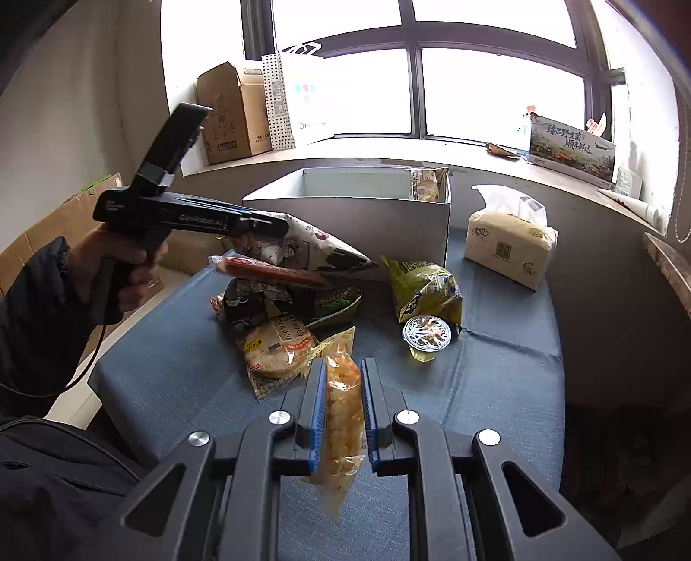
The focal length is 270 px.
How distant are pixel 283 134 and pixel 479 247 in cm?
79.6

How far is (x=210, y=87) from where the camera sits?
2.120ft

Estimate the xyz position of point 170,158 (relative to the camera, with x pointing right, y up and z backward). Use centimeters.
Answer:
(-13.0, 10.8, -15.2)

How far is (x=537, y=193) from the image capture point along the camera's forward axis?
36.7 cm

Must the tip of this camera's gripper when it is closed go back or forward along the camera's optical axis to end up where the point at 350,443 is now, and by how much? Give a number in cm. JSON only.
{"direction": "back", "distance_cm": 2.6}

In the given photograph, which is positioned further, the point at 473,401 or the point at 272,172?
the point at 272,172

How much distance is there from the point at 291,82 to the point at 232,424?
3.319 feet

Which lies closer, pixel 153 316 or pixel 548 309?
pixel 548 309

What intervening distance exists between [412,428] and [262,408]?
19.1 cm

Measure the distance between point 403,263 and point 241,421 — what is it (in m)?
0.237

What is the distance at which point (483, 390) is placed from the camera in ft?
0.709

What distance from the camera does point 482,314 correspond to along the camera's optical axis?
294mm

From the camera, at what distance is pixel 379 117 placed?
914mm

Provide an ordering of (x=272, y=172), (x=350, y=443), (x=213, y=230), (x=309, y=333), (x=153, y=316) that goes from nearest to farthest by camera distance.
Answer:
1. (x=350, y=443)
2. (x=213, y=230)
3. (x=309, y=333)
4. (x=153, y=316)
5. (x=272, y=172)

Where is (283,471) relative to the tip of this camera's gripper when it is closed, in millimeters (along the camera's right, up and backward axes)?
(-18, -14, 65)

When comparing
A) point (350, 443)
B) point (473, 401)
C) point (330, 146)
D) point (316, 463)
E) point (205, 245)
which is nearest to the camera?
point (316, 463)

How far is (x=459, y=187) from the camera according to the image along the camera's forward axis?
44.8 centimetres

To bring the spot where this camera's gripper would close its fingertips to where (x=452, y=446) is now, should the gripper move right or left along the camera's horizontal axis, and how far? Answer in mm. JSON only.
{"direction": "right", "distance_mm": 32}

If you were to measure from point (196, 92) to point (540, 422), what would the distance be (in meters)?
1.273

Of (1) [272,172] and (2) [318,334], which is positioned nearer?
(2) [318,334]

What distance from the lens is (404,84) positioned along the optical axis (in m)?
0.770

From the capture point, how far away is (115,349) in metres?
0.295

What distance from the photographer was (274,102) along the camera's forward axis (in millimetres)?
736

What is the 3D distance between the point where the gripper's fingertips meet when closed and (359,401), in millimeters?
22

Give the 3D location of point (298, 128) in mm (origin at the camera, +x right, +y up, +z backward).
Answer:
(-152, 616, -814)

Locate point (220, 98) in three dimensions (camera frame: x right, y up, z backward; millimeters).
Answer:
(-429, 711, -672)

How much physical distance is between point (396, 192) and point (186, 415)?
47.8 cm
